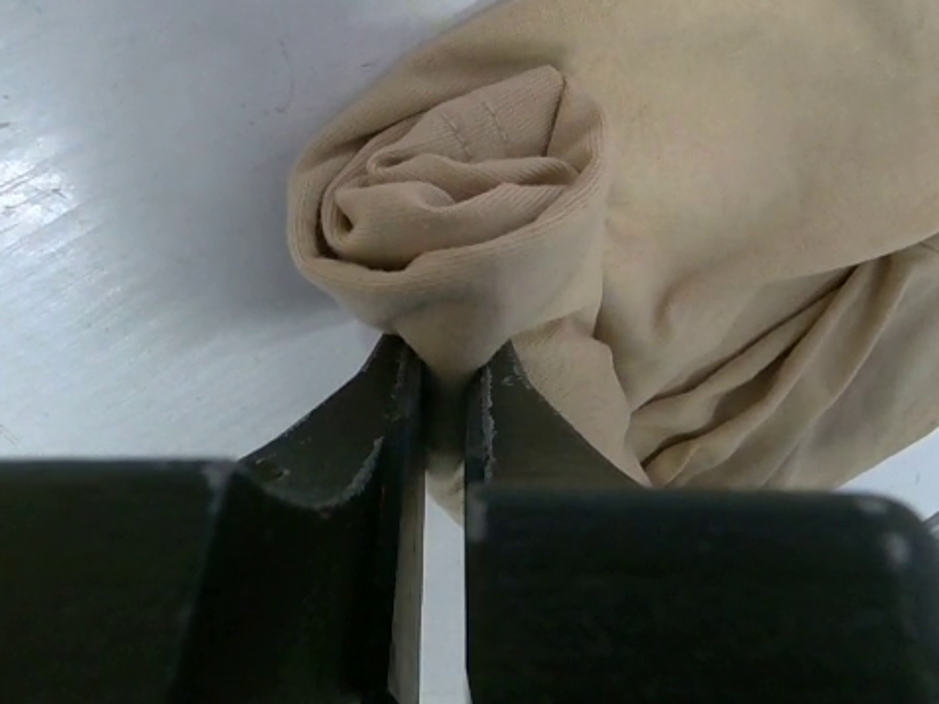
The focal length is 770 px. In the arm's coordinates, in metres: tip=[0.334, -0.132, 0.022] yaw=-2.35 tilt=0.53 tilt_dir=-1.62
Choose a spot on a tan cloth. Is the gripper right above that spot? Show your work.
Tan cloth: at (770, 177)
Spot straight below the gripper: (440, 303)
Gap right in the image ~ 0.077 m
Gap up in the image ~ 0.016 m
Image right, in the arm's axes = (cos(yaw), sin(yaw)) = (cos(-2.35), sin(-2.35)) = (-0.703, -0.711)
Image up, in the arm's axes = (-sin(yaw), cos(yaw)) = (0.711, -0.703)
Move = gap right * image right + gap up * image up = 0.077 * (-0.703, -0.711) + 0.016 * (0.711, -0.703) = (-0.043, -0.066) m
New position = tip + move = (0.334, -0.132) + (-0.043, -0.066) = (0.291, -0.198) m
Length of the move = sqrt((-0.043)**2 + (-0.066)**2) = 0.079 m
Lined up (within 0.02 m)? 0.079 >= 0.02, so no
